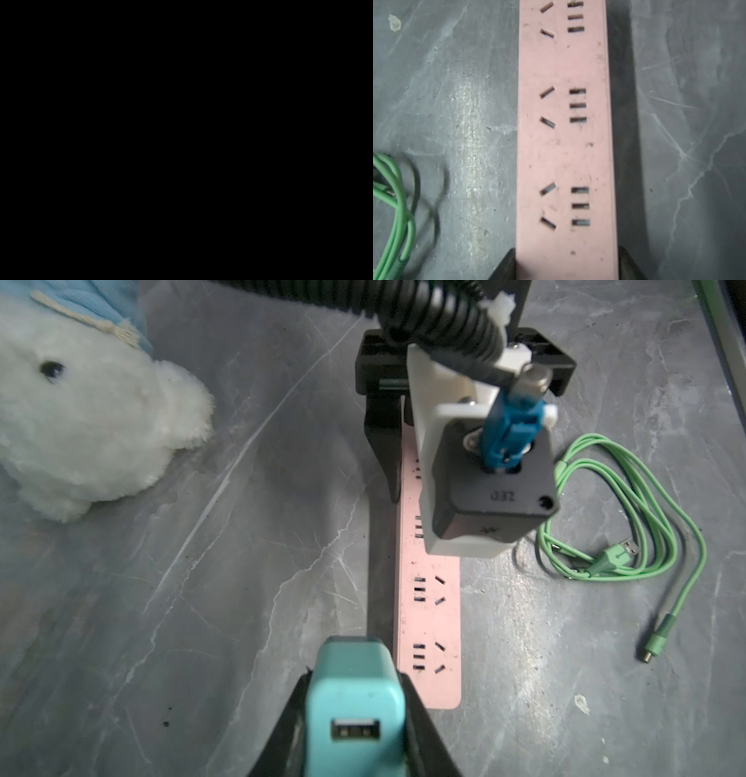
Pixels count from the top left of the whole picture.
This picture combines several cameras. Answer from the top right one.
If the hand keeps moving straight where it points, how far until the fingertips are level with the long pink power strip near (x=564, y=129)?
In the gripper's forward direction, the gap from the tips to the long pink power strip near (x=564, y=129) measures 18 millimetres.
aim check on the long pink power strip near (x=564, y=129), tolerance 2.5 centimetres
no
